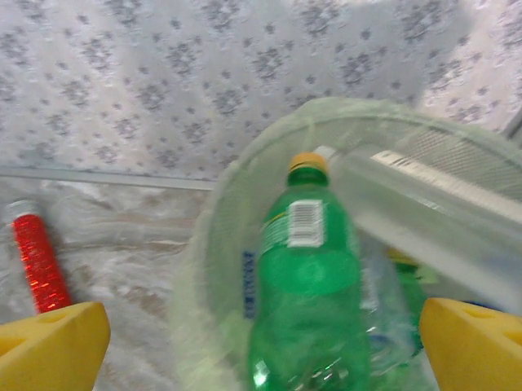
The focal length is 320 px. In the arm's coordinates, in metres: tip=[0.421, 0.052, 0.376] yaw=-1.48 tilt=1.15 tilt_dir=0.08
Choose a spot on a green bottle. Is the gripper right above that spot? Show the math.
Green bottle: at (308, 345)
Going straight down, the gripper lands at: (264, 368)
Offset right in the picture ≈ 0.020 m
Offset up in the picture ≈ 0.007 m
Picture right, in the arm's axes = (cos(yaw), sin(yaw)) = (cos(-1.48), sin(-1.48)) = (0.091, -0.996)
Picture up, in the arm's axes = (-sin(yaw), cos(yaw)) = (0.996, 0.091)
Move = offset right × picture right + offset up × picture up = 0.020 × (0.091, -0.996) + 0.007 × (0.996, 0.091) = (0.009, -0.019) m
Target = tip + move = (0.421, 0.052) + (0.009, -0.019) = (0.430, 0.033) m
Length of the move = √(0.009² + (-0.019)²) = 0.021 m
Lined up (within 0.02 m)? 0.021 ≥ 0.02, so no
